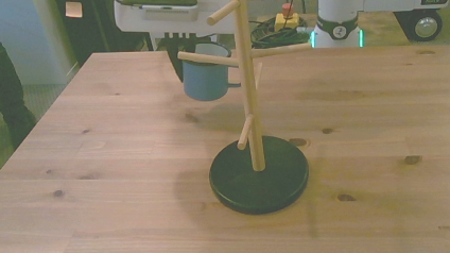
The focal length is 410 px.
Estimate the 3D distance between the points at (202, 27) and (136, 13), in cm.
10.6
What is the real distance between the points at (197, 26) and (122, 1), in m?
0.122
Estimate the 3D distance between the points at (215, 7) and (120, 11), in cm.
15.2
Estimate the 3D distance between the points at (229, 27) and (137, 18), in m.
0.149
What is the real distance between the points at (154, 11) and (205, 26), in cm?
8.3
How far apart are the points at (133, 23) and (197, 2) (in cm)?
11.4
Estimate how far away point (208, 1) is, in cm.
65.5
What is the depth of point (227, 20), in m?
0.668
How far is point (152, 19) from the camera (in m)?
0.666
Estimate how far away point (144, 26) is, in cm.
67.2
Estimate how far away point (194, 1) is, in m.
0.655
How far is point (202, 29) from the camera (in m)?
0.676
